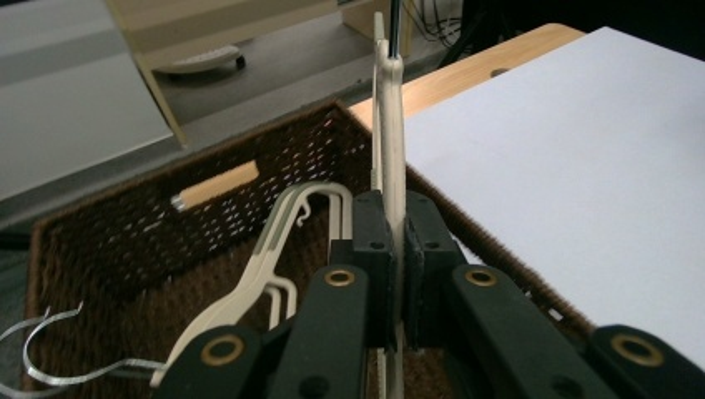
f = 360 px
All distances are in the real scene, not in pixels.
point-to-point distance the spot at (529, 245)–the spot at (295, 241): 0.240 meters
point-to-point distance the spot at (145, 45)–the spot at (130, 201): 1.158 meters
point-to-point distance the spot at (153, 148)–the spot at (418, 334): 1.516 meters
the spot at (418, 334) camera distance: 0.083 meters
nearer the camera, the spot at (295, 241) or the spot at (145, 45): the spot at (295, 241)
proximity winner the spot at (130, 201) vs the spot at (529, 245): the spot at (130, 201)
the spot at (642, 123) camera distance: 0.484 meters
